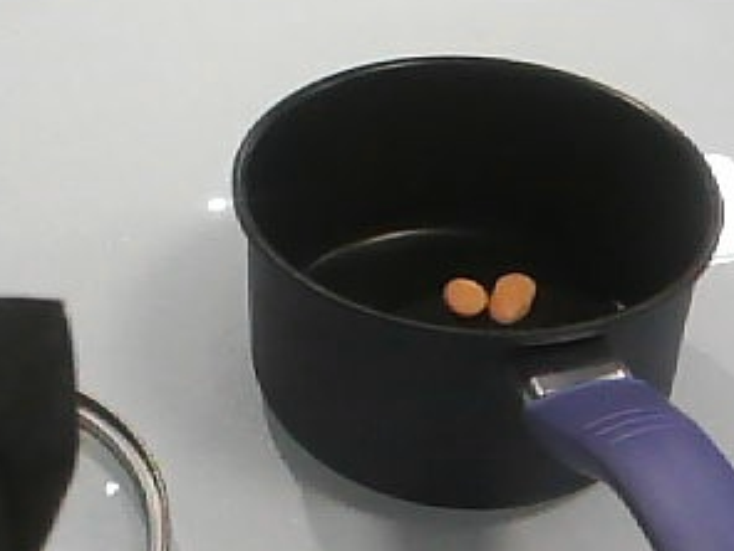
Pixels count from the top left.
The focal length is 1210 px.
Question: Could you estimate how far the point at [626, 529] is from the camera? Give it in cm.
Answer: 41.4 centimeters

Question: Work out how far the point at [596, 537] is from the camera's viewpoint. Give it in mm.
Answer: 412 millimeters

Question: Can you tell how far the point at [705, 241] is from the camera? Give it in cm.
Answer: 39.3 centimeters

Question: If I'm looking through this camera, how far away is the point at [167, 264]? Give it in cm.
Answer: 51.4 centimeters

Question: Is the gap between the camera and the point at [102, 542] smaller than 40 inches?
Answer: Yes

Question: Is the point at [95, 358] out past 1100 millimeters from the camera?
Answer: No

